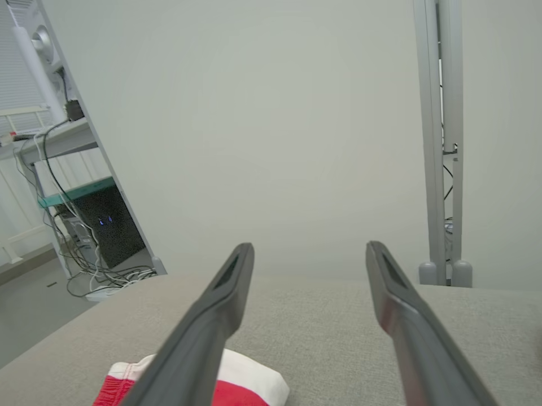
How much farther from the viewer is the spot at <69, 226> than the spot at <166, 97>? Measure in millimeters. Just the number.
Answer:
669
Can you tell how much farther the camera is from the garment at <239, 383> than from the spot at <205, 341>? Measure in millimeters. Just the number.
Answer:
154
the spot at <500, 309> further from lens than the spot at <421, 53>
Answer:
no
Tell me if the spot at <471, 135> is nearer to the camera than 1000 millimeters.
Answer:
yes
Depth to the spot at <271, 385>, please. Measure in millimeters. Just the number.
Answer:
227
